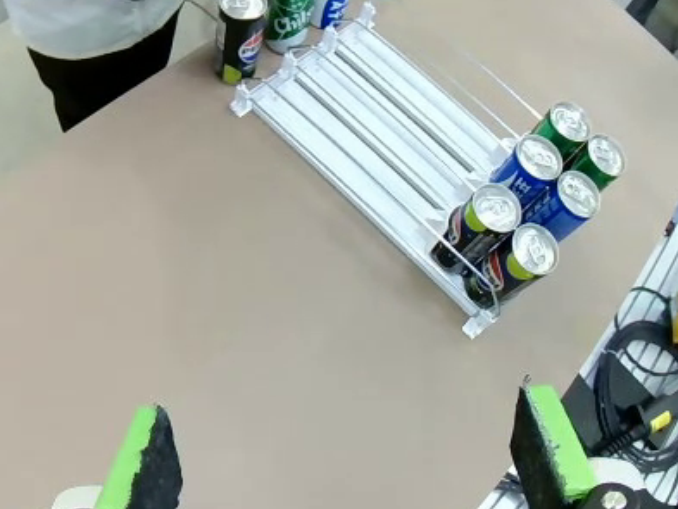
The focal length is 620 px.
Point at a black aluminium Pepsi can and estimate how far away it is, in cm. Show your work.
Pixel: (240, 26)
Edges: (218, 32), (263, 36)
Apparent size = sqrt((263 - 218)^2 + (36 - 32)^2) = 45 px
Physical size: about 5.0 cm
Distance from the camera = focal length * physical size / apparent size = 620 * 5.0 / 45 = 68.9 cm
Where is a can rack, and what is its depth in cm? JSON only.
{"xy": [406, 147], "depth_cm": 73.1}
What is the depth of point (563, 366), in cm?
66.7
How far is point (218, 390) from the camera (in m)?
0.59
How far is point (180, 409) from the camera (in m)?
0.57
